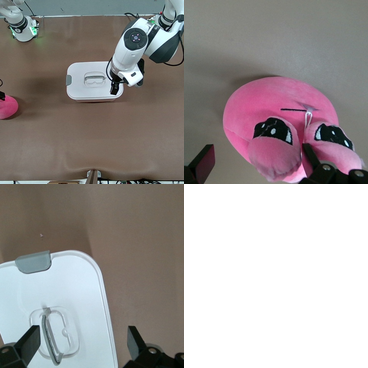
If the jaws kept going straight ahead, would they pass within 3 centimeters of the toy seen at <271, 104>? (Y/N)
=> N.
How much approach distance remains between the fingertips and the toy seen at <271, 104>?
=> 2.7 centimeters.
